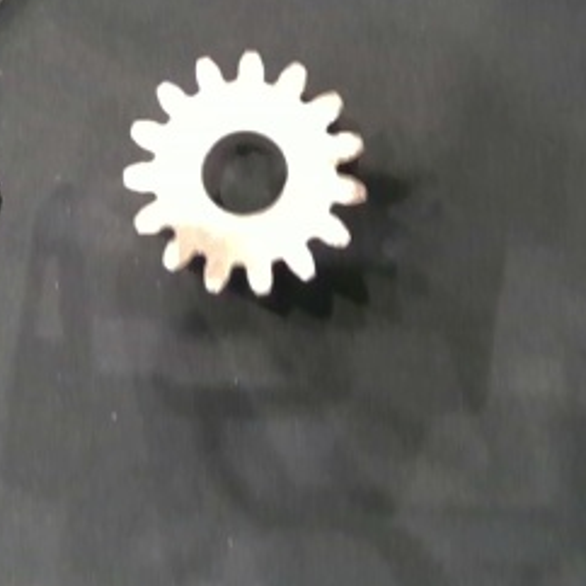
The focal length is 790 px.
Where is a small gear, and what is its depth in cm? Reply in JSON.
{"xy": [245, 107], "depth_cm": 13.8}
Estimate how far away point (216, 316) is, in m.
0.16
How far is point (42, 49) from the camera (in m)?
0.17
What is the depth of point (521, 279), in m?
0.16
